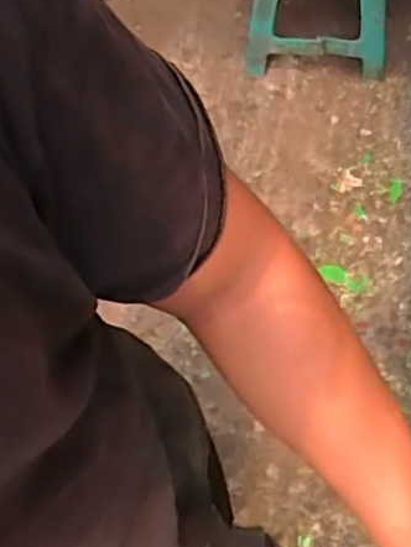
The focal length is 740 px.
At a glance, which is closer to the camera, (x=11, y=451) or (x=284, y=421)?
(x=11, y=451)

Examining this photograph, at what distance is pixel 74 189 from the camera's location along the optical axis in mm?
269

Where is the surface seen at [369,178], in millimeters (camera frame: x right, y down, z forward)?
(340, -195, 1498)

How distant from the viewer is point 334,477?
42.6 centimetres

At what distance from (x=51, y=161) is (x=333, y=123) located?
136.8cm

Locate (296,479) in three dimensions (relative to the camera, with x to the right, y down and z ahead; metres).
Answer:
(0.161, 0.350, 1.327)

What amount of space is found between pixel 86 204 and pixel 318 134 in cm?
134.7

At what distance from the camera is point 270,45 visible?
1.546 meters

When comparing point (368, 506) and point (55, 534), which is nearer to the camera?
point (55, 534)

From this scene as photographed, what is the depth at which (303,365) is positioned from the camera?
0.400m

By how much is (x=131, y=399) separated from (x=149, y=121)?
158 mm

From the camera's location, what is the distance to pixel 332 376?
0.406 meters

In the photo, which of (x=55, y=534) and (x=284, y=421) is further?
(x=284, y=421)

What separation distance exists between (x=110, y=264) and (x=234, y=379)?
14.3 cm

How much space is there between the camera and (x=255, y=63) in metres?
1.607

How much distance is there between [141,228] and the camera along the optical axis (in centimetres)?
30.0

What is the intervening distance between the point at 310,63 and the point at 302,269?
131.8cm

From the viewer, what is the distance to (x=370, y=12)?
57.59 inches

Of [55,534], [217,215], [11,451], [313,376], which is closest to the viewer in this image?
[11,451]

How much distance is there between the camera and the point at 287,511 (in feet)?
4.296

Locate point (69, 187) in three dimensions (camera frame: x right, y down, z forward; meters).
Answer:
(-0.047, -0.031, 0.267)

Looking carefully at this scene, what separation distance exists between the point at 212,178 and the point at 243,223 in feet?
0.165

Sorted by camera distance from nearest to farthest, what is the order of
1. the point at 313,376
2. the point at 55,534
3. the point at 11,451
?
the point at 11,451
the point at 55,534
the point at 313,376
